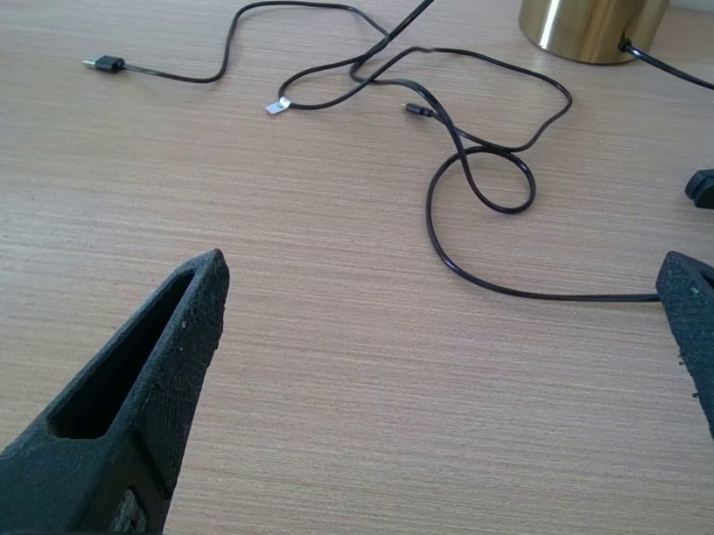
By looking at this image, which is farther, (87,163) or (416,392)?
(87,163)

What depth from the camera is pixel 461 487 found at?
0.256m

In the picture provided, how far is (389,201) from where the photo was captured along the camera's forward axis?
0.367 metres

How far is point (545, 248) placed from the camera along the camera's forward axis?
0.343m

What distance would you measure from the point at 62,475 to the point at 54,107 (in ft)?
1.385

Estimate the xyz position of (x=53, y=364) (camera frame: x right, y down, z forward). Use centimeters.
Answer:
(-15.4, 5.0, 29.8)

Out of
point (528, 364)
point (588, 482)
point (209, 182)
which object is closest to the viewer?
point (588, 482)

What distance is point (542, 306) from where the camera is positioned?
12.51 inches

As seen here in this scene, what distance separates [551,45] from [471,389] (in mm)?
322

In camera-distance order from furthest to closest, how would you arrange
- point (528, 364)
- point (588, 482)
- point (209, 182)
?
point (209, 182)
point (528, 364)
point (588, 482)

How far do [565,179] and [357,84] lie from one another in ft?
0.575

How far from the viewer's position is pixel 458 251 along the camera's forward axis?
0.342 m

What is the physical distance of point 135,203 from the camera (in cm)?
36.6

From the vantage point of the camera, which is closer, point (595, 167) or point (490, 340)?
point (490, 340)

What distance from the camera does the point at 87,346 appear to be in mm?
302

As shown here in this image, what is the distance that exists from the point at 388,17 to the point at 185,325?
0.468m

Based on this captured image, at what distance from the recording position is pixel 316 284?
1.076 ft

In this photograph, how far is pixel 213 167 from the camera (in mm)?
386

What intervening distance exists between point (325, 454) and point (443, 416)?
0.200 feet

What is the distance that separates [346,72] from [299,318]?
0.755ft

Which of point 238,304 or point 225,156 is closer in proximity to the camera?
point 238,304

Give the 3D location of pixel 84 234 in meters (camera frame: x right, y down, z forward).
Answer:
(-0.162, -0.019, 0.351)

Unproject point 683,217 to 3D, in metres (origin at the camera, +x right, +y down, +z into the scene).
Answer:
(0.217, -0.034, 0.360)
